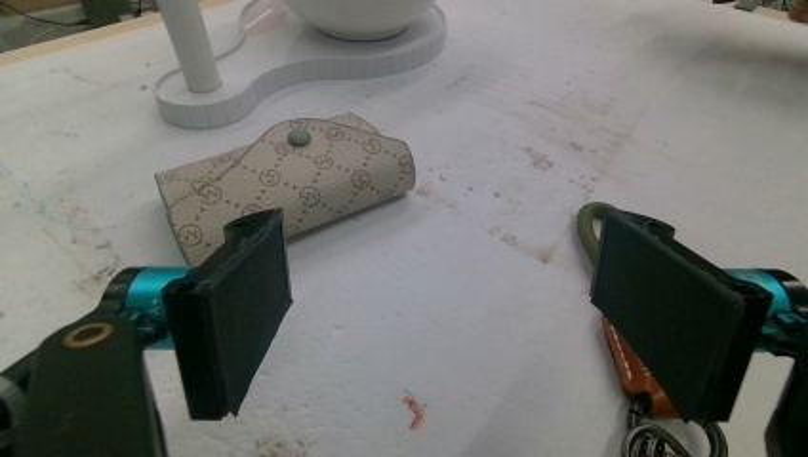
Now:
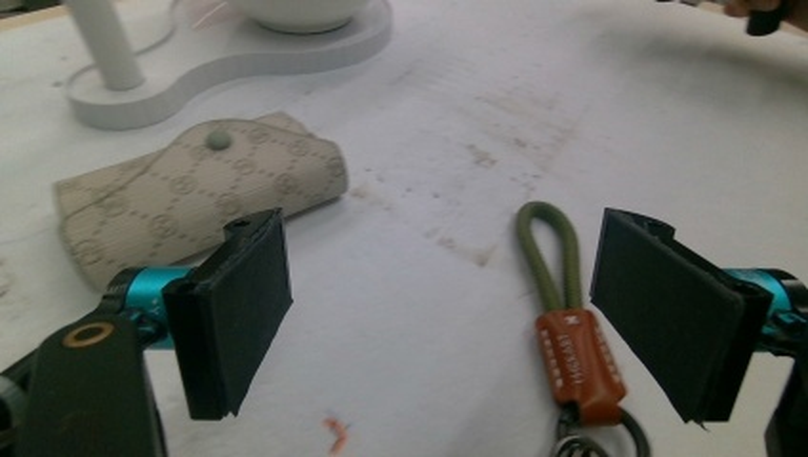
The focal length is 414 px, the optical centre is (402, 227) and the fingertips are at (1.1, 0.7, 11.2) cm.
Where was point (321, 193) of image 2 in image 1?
[391, 189]
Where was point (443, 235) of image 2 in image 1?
[505, 232]
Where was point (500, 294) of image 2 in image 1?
[564, 290]
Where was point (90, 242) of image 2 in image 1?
[192, 227]
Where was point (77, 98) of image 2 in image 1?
[164, 99]
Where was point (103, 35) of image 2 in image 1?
[192, 41]
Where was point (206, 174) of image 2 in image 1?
[290, 168]
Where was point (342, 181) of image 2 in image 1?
[410, 179]
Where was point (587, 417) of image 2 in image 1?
[658, 409]
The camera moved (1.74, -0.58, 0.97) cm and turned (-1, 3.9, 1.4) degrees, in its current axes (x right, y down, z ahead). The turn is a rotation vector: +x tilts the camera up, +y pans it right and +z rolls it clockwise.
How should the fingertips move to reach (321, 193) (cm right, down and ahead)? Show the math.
Match in image 1: (391, 189)
Lens distortion: small
Without the rotation = (391, 189) rotated by (1, -3.9, -1.4) degrees = (362, 182)
Parallax in x = 362 - 321 = 41 px
Pixels from centre = 362 - 402 = -40 px
Depth = (focal length * move right - pixels from centre * move ahead) / parallax = (414 * 1.74 - (-40) * 0.97) / 41 = (720.36 - (-38.8)) / 41 = 759.16 / 41 = 18.5 cm
Right of the camera = (x - centre x) * depth / focal length = (321 - 402) * 18.5 / 414 = -3.6 cm
Down from the camera = (y - centre y) * depth / focal length = (193 - 227) * 18.5 / 414 = -1.5 cm
Offset = (right, down, depth) - fingertips = (-3.6, -1.5, 18.5) - (1.1, 0.7, 11.2) = (-4.7, -2.2, 7.3) cm
Between the fingers? no
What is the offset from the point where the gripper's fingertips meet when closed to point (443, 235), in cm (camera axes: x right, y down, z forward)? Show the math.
Match in image 1: (505, 232)
Lens distortion: small
Without the rotation = (505, 232) rotated by (1, -3.9, -1.4) degrees = (476, 223)
Parallax in x = 476 - 443 = 33 px
Pixels from centre = 476 - 402 = 74 px
Depth = (focal length * move right - pixels from centre * move ahead) / parallax = (414 * 1.74 - 74 * 0.97) / 33 = (720.36 - 71.78) / 33 = 648.58 / 33 = 19.7 cm
Right of the camera = (x - centre x) * depth / focal length = (443 - 402) * 19.7 / 414 = 2.0 cm
Down from the camera = (y - centre y) * depth / focal length = (235 - 227) * 19.7 / 414 = 0.4 cm
Offset = (right, down, depth) - fingertips = (2.0, 0.4, 19.7) - (1.1, 0.7, 11.2) = (0.9, -0.3, 8.5) cm
Between the fingers? no
